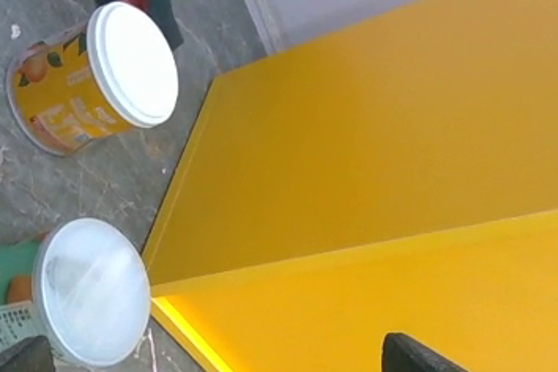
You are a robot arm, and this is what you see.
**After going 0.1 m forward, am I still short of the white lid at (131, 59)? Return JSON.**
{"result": true}

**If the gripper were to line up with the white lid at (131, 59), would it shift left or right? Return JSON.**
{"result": "left"}

